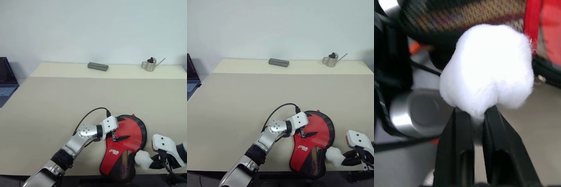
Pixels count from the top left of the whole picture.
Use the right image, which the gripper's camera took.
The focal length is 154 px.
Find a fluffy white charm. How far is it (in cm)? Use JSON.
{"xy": [488, 66], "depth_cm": 7.6}
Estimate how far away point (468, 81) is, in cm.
7.3
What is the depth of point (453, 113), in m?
0.08
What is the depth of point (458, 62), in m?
0.08
